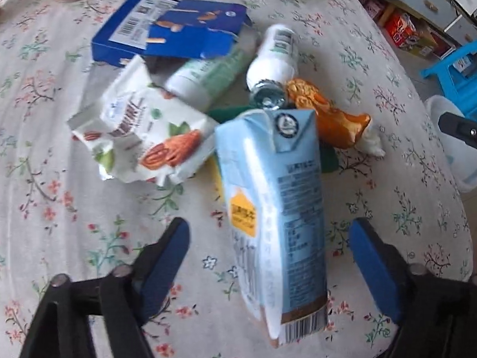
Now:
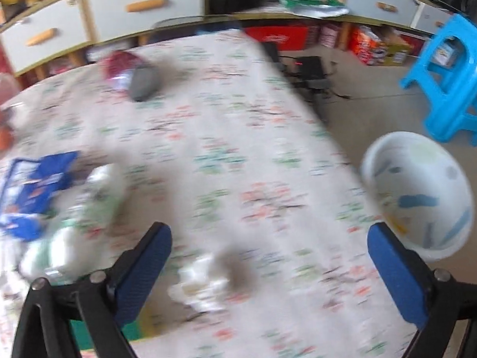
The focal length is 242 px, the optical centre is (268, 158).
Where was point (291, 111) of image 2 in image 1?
[389, 51]
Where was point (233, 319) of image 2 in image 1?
[375, 173]
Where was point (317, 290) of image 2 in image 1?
[416, 168]
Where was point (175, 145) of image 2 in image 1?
[320, 38]
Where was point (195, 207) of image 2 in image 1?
[346, 85]
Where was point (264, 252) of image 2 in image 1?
[390, 131]
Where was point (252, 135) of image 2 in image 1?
[371, 55]
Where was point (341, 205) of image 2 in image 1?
[423, 121]
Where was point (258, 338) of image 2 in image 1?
[391, 191]
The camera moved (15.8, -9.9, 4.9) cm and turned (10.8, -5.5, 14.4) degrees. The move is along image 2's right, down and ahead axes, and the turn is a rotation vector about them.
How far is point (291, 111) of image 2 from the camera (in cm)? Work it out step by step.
Same point in image 1: (389, 51)
Lens distortion: too large to triangulate
Estimated depth ≈ 28.8 cm
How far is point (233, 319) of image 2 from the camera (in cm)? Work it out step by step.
Same point in image 1: (375, 173)
Lens distortion: too large to triangulate
Estimated depth ≈ 15.4 cm
